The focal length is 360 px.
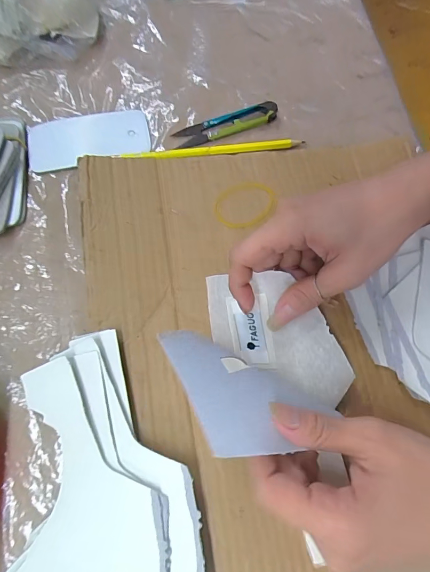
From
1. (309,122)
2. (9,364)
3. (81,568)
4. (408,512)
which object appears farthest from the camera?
(309,122)

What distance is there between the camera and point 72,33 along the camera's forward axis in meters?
0.338

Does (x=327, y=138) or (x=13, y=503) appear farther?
(x=327, y=138)

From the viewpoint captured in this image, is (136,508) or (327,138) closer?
(136,508)

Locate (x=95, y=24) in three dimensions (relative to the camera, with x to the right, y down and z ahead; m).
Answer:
(-0.117, -0.258, 0.352)

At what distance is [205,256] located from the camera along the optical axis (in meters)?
0.282

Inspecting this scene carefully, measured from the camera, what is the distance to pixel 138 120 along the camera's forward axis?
0.323 meters

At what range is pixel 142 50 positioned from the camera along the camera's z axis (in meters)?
0.354

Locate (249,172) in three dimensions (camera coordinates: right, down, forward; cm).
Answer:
(3.0, -9.8, 30.7)

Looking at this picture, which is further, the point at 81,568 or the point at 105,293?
the point at 105,293

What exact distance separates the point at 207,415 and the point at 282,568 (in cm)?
12.2

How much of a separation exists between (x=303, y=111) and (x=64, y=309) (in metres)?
0.274

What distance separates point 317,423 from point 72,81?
1.185 ft

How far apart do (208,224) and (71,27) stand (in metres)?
0.235

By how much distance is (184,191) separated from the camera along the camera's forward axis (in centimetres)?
30.0

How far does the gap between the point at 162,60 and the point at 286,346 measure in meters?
0.293

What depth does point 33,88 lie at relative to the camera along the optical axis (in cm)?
33.0

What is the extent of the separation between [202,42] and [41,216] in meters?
0.234

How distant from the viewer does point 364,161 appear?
1.017 ft

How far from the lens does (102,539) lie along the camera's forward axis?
21.2 centimetres

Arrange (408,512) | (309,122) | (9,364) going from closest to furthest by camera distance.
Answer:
(408,512), (9,364), (309,122)

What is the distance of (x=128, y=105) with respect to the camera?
331 millimetres

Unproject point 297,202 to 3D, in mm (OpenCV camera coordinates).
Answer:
(51, -52, 220)
